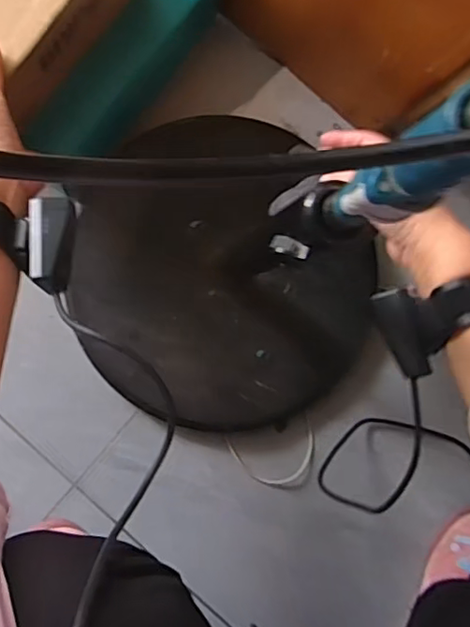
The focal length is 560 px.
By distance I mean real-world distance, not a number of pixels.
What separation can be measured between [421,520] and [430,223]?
0.43 m

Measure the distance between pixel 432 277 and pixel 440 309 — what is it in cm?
2.6

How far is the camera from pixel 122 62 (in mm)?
566

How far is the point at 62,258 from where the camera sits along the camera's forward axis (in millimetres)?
394

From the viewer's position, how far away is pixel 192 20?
607mm

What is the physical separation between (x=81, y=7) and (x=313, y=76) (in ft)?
1.05

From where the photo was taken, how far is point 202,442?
68.3 centimetres

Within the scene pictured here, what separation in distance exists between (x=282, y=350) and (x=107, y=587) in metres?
0.41

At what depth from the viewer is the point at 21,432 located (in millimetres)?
644

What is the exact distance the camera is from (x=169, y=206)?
0.63 meters

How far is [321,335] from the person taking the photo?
2.281 ft

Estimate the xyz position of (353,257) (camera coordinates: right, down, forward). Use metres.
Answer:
(0.135, -0.075, 0.693)

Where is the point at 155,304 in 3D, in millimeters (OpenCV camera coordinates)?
(-97, -16, 642)

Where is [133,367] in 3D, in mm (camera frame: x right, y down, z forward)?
(-123, 57, 640)

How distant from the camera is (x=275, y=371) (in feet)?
2.21

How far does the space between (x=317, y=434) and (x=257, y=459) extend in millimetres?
80

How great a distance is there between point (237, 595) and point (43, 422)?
12.17 inches

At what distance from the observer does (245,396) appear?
662 mm
